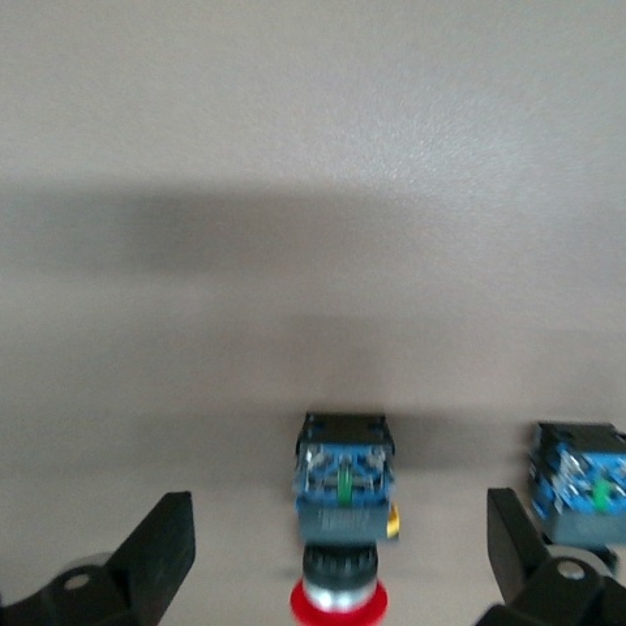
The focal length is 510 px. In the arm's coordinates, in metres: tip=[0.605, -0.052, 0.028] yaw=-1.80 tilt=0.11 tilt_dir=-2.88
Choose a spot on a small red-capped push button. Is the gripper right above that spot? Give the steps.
Small red-capped push button: at (341, 522)
Where the gripper would land: (340, 480)
Gap right in the image ≈ 0.000 m
Gap up in the image ≈ -0.016 m
Image right, in the arm's axes = (cos(yaw), sin(yaw)) = (cos(-1.80), sin(-1.80)) = (-0.227, -0.974)
Image up, in the arm's axes = (-sin(yaw), cos(yaw)) = (0.974, -0.227)
Move = gap right · image right + gap up · image up = 0.000 · (-0.227, -0.974) + (-0.016) · (0.974, -0.227) = (-0.016, 0.004) m
Goal = tip + move = (0.605, -0.052) + (-0.016, 0.004) = (0.589, -0.048) m
Length of the move = √((-0.016)² + 0.004²) = 0.016 m
Lined up (within 0.02 m)? 0.016 < 0.02, so yes
